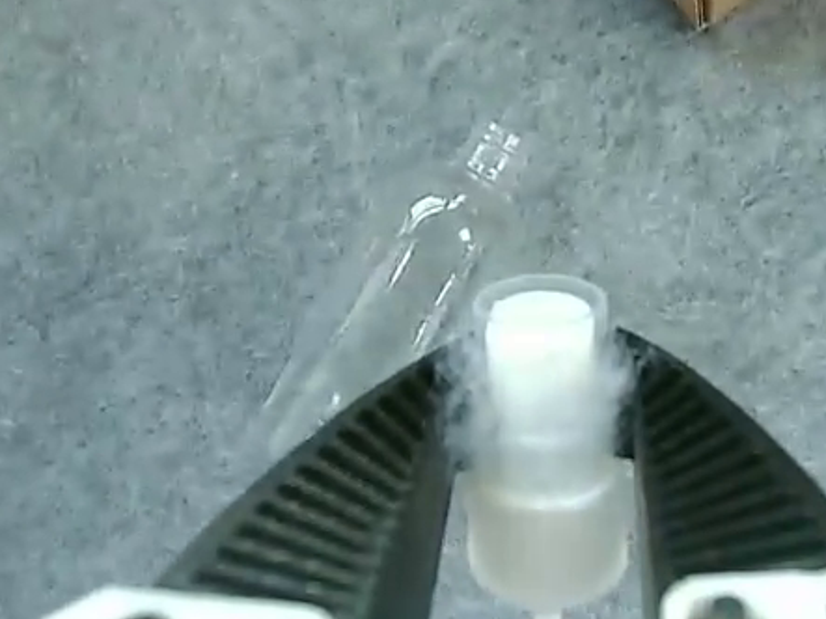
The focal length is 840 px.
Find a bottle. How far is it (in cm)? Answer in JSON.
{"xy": [429, 245], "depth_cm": 26.3}
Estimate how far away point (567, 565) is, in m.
0.12
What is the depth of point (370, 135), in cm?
26.8
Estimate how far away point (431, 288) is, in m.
0.26
